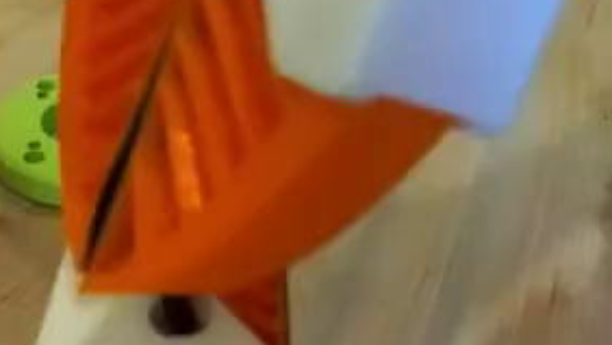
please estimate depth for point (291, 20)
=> 9.3cm
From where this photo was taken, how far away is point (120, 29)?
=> 12.9cm
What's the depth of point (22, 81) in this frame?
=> 44.2cm
